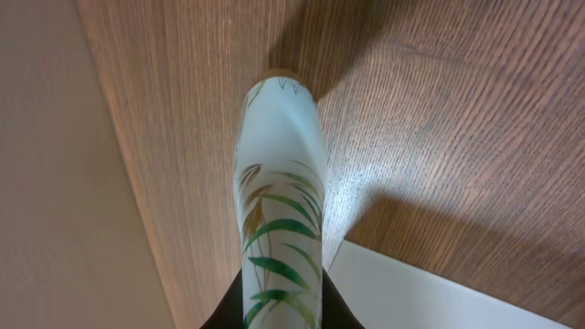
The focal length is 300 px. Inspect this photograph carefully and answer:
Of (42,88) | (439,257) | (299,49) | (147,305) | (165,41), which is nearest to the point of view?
(299,49)

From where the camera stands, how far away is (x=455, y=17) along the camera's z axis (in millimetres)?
159

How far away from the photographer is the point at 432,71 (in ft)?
0.58

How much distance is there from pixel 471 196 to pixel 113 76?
1.163 feet

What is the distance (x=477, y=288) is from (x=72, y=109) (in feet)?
1.38

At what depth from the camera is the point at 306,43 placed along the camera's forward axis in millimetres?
204

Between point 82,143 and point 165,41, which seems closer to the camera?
point 165,41

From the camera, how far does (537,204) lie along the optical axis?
186 millimetres

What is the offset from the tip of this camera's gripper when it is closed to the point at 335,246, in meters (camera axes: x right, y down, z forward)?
(0.045, 0.045, 0.194)

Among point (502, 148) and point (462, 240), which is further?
point (462, 240)

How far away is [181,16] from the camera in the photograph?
9.48 inches

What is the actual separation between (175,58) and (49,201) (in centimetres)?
21.5

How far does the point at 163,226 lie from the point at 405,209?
0.35m

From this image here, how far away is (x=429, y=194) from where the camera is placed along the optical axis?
217mm

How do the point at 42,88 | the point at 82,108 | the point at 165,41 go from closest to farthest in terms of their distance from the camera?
the point at 165,41 < the point at 42,88 < the point at 82,108

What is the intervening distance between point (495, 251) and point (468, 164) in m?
0.07

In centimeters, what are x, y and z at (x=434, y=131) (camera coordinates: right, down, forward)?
(9.5, -2.1, 19.3)

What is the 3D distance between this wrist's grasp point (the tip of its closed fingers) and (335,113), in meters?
0.15

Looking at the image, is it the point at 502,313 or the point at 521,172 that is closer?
the point at 521,172

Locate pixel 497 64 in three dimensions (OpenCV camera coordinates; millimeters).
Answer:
(114, -55, 161)

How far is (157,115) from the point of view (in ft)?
1.04

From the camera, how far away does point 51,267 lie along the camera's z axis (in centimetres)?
34.4

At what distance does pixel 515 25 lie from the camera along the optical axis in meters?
0.15

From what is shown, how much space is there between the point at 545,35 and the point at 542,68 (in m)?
0.02

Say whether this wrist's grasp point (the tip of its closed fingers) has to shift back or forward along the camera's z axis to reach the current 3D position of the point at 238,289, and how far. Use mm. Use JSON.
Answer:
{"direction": "back", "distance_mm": 25}

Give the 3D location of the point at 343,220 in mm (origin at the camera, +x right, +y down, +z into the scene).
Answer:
(49, 51, 268)

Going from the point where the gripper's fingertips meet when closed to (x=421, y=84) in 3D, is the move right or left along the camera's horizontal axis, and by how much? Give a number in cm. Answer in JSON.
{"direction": "right", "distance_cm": 8.2}
